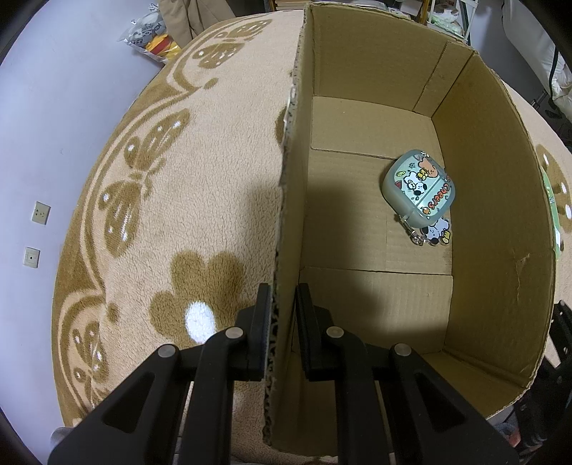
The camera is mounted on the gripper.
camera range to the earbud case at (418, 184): 5.5 in.
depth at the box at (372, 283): 6.0 in.
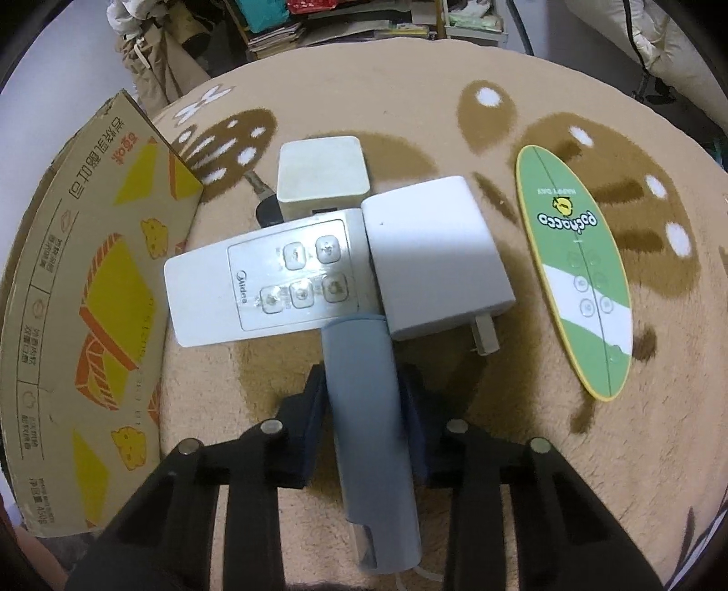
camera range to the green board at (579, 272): 4.1 in.
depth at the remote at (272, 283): 4.4 in.
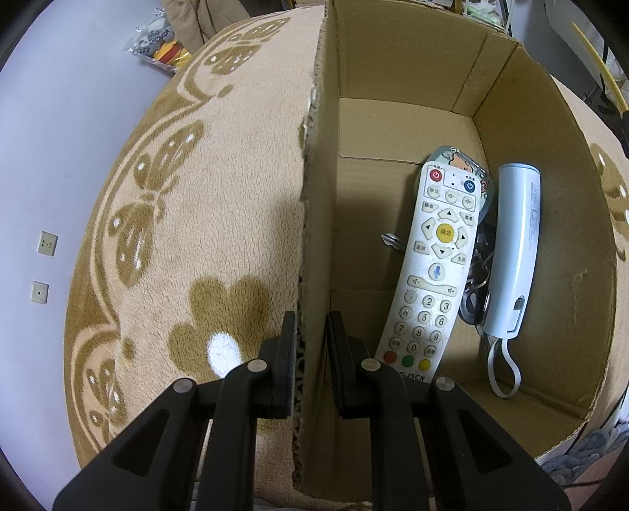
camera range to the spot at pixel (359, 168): 6.7 in.
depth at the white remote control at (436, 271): 4.9 in.
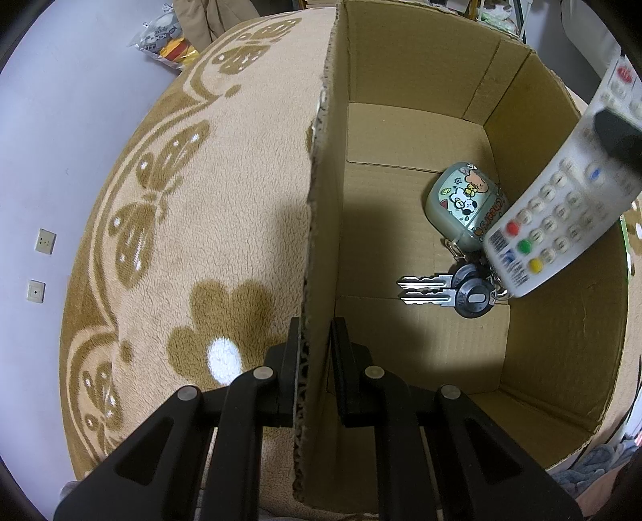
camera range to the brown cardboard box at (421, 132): 6.8 in.
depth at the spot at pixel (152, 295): 7.2 in.
